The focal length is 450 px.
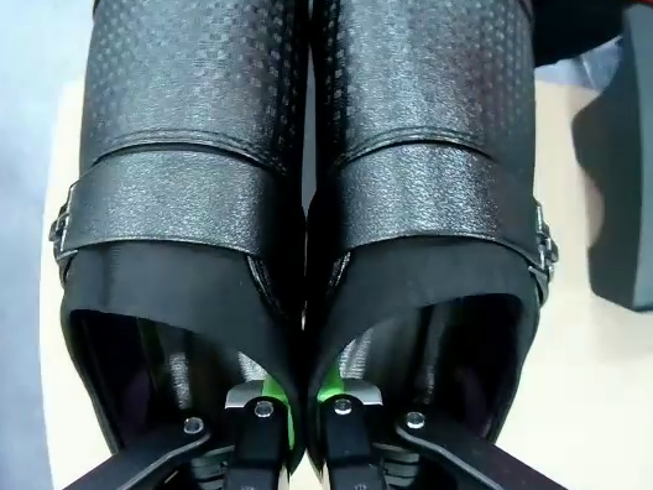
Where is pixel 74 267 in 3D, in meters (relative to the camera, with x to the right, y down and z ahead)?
(-0.062, 0.006, 0.098)

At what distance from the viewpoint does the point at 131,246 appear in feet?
0.313

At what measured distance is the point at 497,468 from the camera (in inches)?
3.34

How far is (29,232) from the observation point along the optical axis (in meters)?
1.245

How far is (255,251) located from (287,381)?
33 millimetres

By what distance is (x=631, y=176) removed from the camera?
29.5 centimetres

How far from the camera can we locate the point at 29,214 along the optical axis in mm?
1251

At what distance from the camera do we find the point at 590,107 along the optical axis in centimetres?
34.2

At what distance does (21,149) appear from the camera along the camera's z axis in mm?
1274

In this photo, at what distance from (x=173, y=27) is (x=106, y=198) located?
5.0 centimetres

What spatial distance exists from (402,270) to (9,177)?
1.622m

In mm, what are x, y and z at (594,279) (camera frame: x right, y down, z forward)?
(241, 32, 354)

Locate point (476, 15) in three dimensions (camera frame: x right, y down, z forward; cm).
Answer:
(4.2, -6.3, 10.9)

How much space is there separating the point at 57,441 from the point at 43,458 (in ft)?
4.020

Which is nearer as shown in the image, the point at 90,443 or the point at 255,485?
the point at 255,485

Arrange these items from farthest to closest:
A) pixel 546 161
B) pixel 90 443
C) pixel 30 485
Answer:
pixel 30 485 → pixel 546 161 → pixel 90 443

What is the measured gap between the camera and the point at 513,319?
0.110m

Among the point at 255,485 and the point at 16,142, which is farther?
the point at 16,142

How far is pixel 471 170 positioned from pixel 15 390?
1.603m

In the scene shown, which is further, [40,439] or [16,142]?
[16,142]

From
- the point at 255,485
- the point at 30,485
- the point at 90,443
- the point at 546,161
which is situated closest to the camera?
the point at 255,485

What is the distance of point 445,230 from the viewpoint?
0.325ft

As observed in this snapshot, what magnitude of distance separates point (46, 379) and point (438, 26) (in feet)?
1.297
